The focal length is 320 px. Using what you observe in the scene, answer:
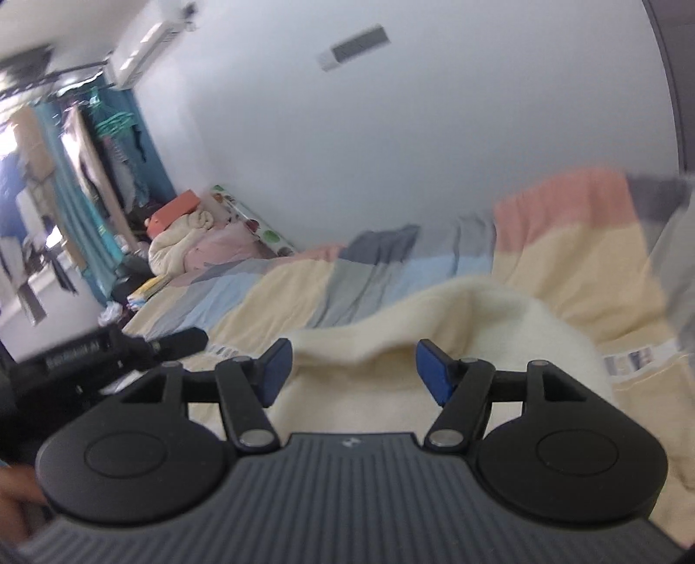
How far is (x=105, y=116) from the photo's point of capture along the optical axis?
1.22 meters

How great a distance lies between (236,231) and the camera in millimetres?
1754

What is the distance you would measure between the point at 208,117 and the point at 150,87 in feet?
1.95

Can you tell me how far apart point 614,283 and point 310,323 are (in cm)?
40.4

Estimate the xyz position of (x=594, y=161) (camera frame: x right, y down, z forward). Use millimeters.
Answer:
(1063, -476, 1060)

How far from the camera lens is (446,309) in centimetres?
24.3

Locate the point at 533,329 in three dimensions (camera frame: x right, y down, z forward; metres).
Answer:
(0.130, 0.043, 0.202)

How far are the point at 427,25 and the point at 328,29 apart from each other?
17.25 inches

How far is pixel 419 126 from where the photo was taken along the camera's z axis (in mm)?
1271

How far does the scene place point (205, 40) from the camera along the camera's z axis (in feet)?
4.25

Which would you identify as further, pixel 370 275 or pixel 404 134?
pixel 404 134

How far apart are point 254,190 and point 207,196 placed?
364mm

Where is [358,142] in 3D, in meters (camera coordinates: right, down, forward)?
(0.027, -0.588, 1.411)

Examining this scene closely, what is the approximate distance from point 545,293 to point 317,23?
4.734ft

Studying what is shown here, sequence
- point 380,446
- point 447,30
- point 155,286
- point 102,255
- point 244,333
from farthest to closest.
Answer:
point 155,286 → point 102,255 → point 447,30 → point 244,333 → point 380,446

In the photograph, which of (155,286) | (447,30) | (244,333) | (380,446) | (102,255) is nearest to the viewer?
(380,446)

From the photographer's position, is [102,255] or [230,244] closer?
[102,255]

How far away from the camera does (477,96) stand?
1114 mm

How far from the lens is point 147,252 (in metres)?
1.64

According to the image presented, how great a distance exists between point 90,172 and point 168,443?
181.1cm

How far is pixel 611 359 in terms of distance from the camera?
20.3cm

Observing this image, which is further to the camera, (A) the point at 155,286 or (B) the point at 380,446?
(A) the point at 155,286

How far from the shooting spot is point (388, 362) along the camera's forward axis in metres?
0.25
